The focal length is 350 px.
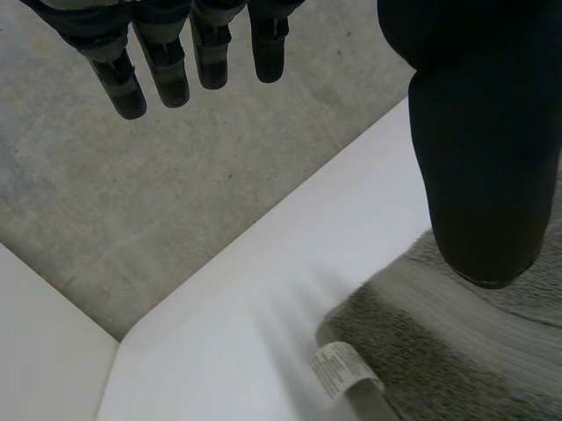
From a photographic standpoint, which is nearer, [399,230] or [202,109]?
[399,230]

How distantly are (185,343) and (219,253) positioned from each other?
0.213 metres

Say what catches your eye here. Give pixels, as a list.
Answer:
- white label [338,368]

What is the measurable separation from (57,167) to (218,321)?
1.225ft

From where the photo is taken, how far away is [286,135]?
657 millimetres

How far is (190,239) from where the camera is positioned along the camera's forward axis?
2.128ft

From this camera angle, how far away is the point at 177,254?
0.648 meters

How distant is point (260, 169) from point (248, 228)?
0.116 meters

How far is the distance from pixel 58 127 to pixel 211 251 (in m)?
0.329

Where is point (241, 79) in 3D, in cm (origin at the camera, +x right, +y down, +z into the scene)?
(-7.3, -24.0, 61.4)

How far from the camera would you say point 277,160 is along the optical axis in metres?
0.662

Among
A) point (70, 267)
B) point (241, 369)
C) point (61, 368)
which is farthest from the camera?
point (70, 267)

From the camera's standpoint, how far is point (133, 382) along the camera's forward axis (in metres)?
0.477

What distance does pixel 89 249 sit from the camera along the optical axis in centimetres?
60.4

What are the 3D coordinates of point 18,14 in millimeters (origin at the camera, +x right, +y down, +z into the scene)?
(-392, -298, 512)

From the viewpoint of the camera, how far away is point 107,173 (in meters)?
0.587

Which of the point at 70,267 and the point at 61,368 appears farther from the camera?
the point at 70,267

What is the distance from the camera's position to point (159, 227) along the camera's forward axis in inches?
24.75
